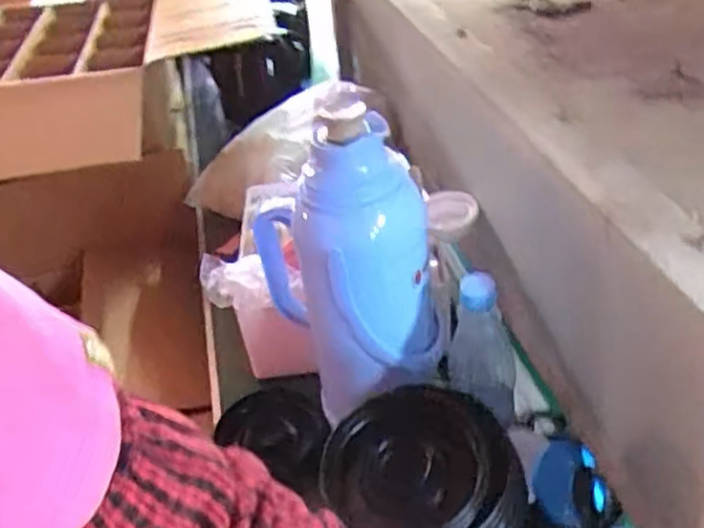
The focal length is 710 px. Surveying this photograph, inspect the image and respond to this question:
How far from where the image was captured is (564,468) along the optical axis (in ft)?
2.23

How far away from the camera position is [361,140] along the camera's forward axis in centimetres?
59.0

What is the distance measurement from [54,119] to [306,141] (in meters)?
0.39

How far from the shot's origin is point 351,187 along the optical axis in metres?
0.61

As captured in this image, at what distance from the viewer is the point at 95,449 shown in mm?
306

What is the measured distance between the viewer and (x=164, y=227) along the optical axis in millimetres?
1264

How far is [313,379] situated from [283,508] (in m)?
0.46

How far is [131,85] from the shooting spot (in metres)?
1.11

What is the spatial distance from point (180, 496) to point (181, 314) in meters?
0.95

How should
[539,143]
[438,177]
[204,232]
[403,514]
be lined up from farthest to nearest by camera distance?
[204,232] > [438,177] > [539,143] > [403,514]

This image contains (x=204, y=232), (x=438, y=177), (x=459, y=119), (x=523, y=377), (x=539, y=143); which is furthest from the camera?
(x=204, y=232)

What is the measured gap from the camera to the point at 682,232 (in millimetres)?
500

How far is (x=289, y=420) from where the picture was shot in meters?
0.83

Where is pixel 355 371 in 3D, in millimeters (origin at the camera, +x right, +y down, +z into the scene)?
(3, 110, 725)

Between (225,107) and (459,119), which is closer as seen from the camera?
(459,119)

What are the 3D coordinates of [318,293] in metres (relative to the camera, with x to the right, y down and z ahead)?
(-0.034, 0.029, 0.709)

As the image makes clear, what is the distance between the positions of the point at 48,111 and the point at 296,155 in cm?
38.8

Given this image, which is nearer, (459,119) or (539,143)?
(539,143)

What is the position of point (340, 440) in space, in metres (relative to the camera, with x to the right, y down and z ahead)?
(-0.010, 0.141, 0.567)

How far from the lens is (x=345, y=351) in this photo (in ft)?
2.37

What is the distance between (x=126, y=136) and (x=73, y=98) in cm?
13.8

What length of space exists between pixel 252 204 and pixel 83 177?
0.43 metres

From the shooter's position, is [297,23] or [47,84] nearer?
[47,84]
